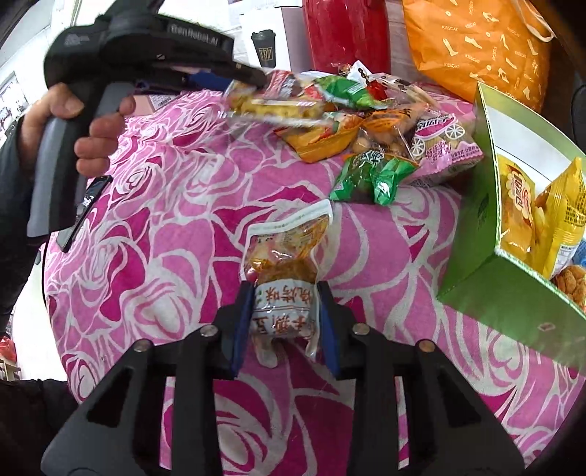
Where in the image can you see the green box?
[487, 205]

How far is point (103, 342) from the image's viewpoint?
12.5cm

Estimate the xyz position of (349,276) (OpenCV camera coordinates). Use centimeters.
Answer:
(4.0, 2.8, 12.9)

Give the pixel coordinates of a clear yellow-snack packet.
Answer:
(273, 104)

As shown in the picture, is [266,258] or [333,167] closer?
[266,258]

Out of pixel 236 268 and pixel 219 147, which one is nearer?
pixel 236 268

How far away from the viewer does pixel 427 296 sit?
11.1 cm

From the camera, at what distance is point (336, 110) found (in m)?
0.177

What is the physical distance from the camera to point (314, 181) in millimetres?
175

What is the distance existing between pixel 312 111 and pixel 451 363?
7.68 inches

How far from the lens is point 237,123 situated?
256 millimetres

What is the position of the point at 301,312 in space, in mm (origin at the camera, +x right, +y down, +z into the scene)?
(9, 38, 99)

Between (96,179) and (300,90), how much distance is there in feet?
1.190

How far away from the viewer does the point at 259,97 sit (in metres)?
0.174

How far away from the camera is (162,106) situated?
39.7 cm

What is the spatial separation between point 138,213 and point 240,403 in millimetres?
201

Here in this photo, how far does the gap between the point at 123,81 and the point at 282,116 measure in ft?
0.432

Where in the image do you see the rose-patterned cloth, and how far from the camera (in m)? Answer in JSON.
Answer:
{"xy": [176, 205], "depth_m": 0.194}

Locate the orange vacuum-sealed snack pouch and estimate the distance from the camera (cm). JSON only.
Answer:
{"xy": [285, 271], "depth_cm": 11.5}

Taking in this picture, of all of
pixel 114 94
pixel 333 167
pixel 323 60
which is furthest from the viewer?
pixel 323 60

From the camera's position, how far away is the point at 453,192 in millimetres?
146
